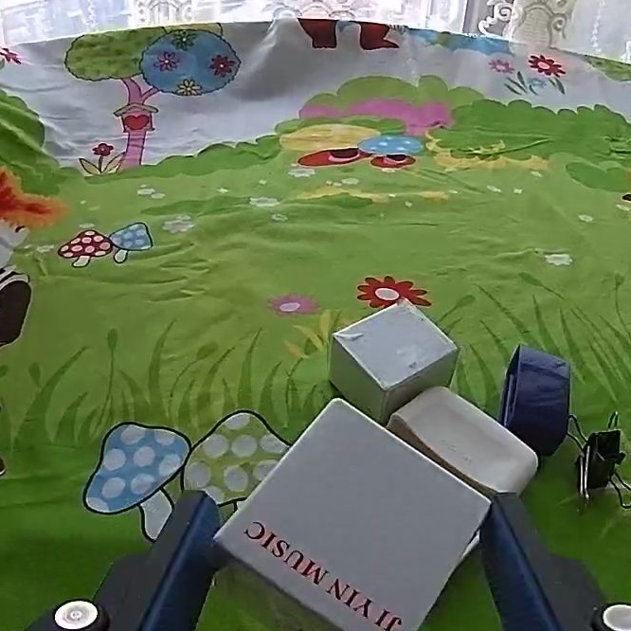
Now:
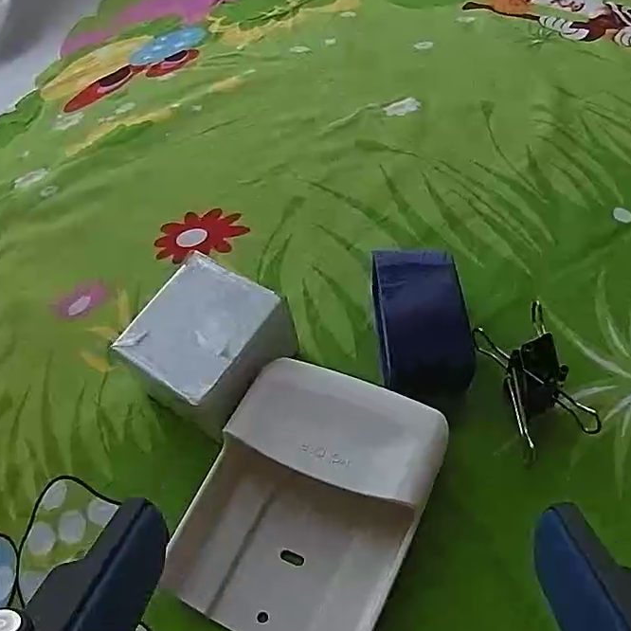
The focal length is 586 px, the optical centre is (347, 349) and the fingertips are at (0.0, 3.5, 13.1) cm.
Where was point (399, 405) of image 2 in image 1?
[511, 441]
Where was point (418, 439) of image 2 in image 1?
[519, 462]
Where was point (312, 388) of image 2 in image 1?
[458, 411]
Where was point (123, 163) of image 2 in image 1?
[344, 222]
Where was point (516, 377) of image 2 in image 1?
[588, 454]
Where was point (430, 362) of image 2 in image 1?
[536, 423]
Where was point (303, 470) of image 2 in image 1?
[441, 455]
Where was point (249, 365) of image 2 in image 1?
[422, 382]
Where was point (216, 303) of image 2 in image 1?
[414, 334]
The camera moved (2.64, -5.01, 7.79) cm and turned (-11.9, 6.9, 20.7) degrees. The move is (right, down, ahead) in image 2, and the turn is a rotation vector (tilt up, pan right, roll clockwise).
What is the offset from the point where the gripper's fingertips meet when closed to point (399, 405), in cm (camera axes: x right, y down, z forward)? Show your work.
Same point in image 1: (511, 441)
Lens distortion: small
Without the rotation = (511, 441) rotated by (11.9, -6.9, -20.7) degrees = (438, 271)
Parallax in y = 271 − 405 = -134 px
Pixels from centre = 271 − 349 = -78 px
Depth = (focal length × move down − pixels from centre × move ahead) / parallax = (586 × (-5.01) − (-78) × 7.79) / (-134) = (-2935.86 − (-607.62)) / (-134) = -2328.24 / (-134) = 17.4 cm
Right of the camera = (x − centre x) × depth / focal length = (399 − 347) × 17.4 / 586 = 1.5 cm
Down from the camera = (y − centre y) × depth / focal length = (405 − 349) × 17.4 / 586 = 1.7 cm
Offset = (right, down, depth) − fingertips = (1.5, 1.7, 17.4) − (0.0, 3.5, 13.1) = (1.5, -1.8, 4.3) cm
If I closed now, would that point be between the fingertips? no
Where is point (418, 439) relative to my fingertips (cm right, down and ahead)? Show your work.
Same point in image 1: (519, 462)
Lens distortion: small
Without the rotation = (519, 462) rotated by (11.9, -6.9, -20.7) degrees = (451, 287)
Parallax in y = 287 − 439 = -152 px
Pixels from centre = 287 − 349 = -62 px
Depth = (focal length × move down − pixels from centre × move ahead) / parallax = (586 × (-5.01) − (-62) × 7.79) / (-152) = (-2935.86 − (-482.98)) / (-152) = -2452.88 / (-152) = 16.1 cm
Right of the camera = (x − centre x) × depth / focal length = (418 − 347) × 16.1 / 586 = 2.0 cm
Down from the camera = (y − centre y) × depth / focal length = (439 − 349) × 16.1 / 586 = 2.5 cm
Offset = (right, down, depth) − fingertips = (2.0, 2.5, 16.1) − (0.0, 3.5, 13.1) = (2.0, -1.0, 3.0) cm
If I closed now, would that point be between the fingertips? no
